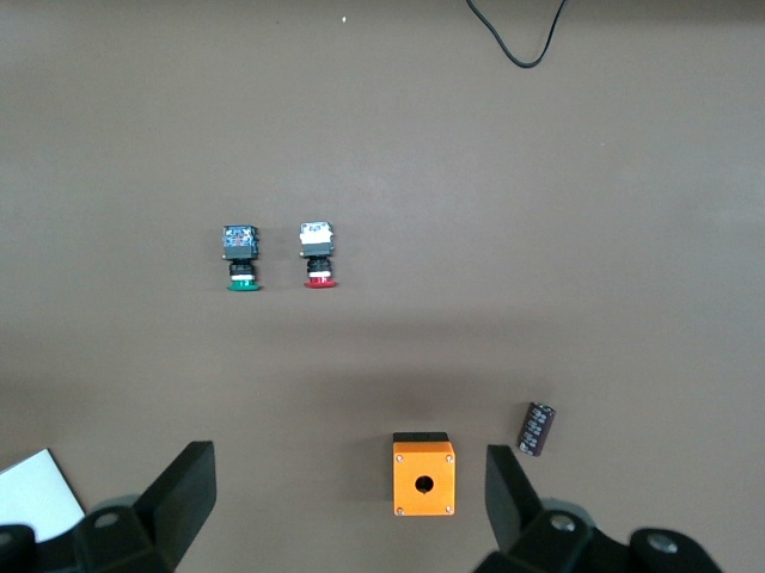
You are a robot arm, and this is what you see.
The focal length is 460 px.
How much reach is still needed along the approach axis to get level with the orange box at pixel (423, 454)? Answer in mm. 364 mm
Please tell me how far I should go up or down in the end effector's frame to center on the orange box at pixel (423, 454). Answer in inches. Down by 7.1 in
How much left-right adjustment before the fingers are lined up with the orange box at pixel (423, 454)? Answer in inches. Right by 2.3 in
